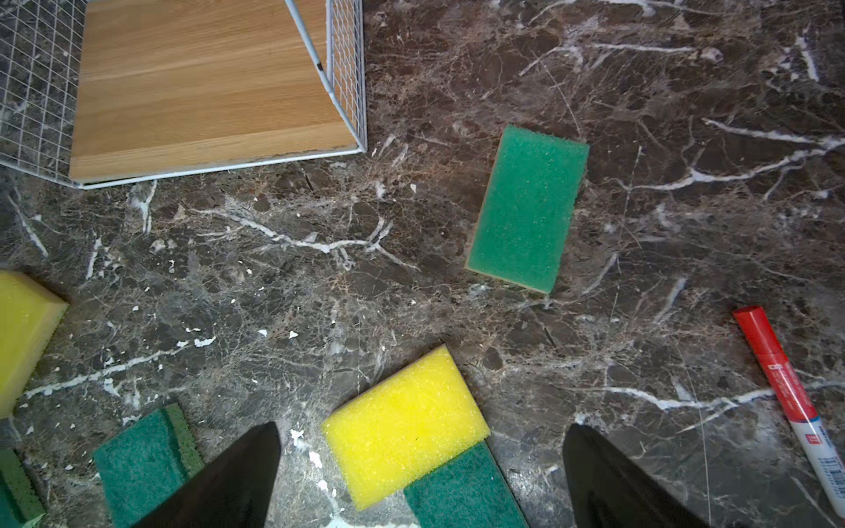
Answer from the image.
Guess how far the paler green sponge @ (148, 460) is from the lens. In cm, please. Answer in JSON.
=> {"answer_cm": 24.5}
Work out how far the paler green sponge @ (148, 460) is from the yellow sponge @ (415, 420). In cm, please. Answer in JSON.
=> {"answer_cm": 22.7}
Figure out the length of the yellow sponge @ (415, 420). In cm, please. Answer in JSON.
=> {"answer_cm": 11.4}
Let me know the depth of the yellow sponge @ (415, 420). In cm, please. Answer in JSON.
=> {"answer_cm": 22.5}
